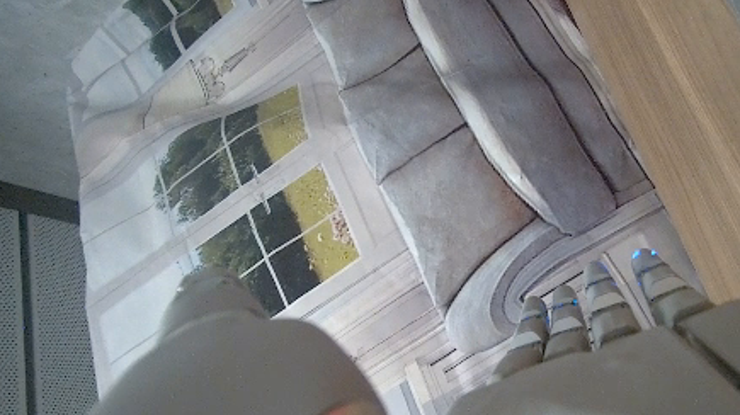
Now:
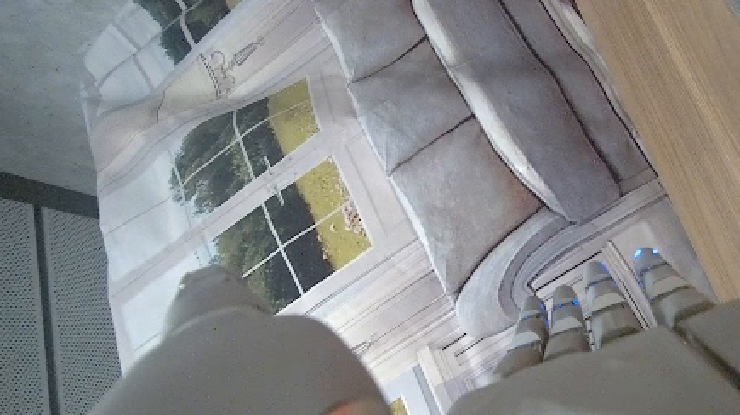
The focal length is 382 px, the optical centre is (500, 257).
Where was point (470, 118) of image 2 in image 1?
[463, 126]
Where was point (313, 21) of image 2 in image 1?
[306, 28]
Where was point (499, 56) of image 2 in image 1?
[493, 65]
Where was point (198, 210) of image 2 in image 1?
[181, 218]
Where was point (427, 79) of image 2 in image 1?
[420, 87]
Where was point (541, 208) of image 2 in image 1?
[535, 219]
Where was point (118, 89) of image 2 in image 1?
[105, 94]
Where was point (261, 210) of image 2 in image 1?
[246, 218]
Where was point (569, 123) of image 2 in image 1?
[563, 133]
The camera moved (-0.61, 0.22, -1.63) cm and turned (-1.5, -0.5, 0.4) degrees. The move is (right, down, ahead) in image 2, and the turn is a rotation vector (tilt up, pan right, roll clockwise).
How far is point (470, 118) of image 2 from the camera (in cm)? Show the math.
In image 1: (463, 126)
Lens distortion: small, but non-square pixels can throw off triangulation
Depth by eye ≈ 54.8 cm
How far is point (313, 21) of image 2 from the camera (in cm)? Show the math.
In image 1: (306, 28)
Lens distortion: small, but non-square pixels can throw off triangulation
Depth by eye ≈ 68.6 cm
